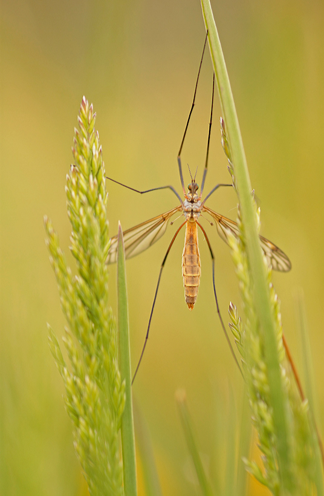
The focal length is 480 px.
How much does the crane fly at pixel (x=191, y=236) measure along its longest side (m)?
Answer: Around 0.055 metres.
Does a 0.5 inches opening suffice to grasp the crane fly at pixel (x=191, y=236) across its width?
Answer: No.
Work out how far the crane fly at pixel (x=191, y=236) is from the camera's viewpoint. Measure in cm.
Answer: Around 7.7 centimetres.
